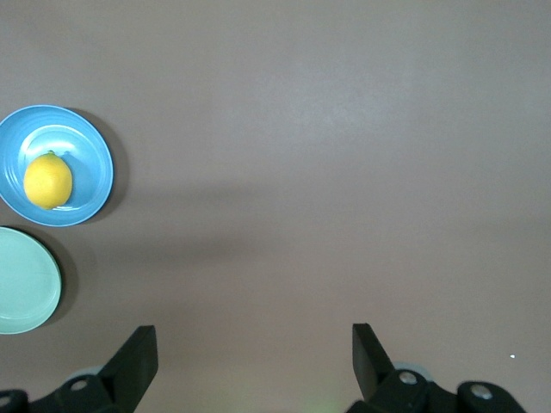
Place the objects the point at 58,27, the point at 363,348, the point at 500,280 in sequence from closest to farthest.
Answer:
the point at 363,348 < the point at 58,27 < the point at 500,280

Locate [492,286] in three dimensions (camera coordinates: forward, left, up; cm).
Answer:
(61.1, -39.9, -14.5)

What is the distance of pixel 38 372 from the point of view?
0.62 m

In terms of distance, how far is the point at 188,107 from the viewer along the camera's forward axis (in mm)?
544

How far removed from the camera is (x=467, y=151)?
56.6cm

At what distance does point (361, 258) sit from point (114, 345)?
1.587 feet

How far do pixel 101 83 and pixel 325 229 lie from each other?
1.453 ft

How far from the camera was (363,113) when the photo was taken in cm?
55.1

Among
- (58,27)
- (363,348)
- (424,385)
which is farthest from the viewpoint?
(58,27)

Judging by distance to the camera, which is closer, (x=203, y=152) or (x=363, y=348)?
(x=363, y=348)

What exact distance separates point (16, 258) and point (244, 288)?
39.6 cm

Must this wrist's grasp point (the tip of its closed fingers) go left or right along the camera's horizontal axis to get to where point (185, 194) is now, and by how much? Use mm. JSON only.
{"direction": "left", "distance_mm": 147}

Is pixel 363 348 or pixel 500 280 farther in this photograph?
pixel 500 280

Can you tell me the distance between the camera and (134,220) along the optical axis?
1.889ft

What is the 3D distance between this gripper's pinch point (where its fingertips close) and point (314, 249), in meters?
0.43

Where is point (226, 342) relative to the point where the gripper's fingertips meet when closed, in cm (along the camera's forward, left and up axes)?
(45.5, 8.4, -19.1)

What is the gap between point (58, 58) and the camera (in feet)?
1.73

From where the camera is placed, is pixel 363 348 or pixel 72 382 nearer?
pixel 72 382

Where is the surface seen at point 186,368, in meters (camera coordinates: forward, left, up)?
(0.627, 0.173, -0.305)

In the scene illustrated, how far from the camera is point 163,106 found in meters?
0.54

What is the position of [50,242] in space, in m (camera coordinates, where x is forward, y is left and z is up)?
(0.579, 0.399, -0.060)

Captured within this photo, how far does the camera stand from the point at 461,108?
0.55 m

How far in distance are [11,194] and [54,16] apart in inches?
11.52

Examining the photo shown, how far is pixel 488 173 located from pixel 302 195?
32.5 centimetres

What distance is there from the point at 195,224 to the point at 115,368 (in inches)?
18.68

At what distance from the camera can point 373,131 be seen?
1.827 ft

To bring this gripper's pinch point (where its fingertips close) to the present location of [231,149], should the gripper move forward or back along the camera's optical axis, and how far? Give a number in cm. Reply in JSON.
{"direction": "forward", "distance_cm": 39.4}
